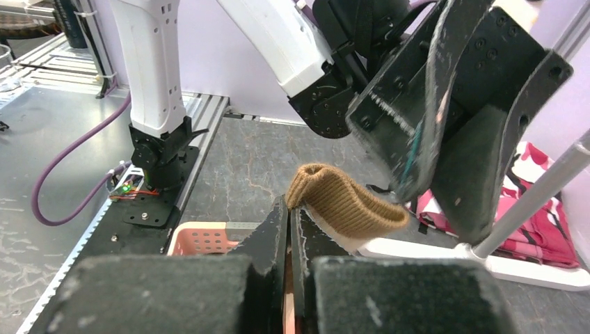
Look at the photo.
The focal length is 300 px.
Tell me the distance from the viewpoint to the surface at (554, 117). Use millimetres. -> about 646 mm
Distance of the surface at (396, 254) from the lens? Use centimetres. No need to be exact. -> about 47 cm
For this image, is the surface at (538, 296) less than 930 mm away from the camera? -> yes
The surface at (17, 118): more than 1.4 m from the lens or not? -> no
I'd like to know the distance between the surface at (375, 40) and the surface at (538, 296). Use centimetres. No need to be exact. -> about 49 cm
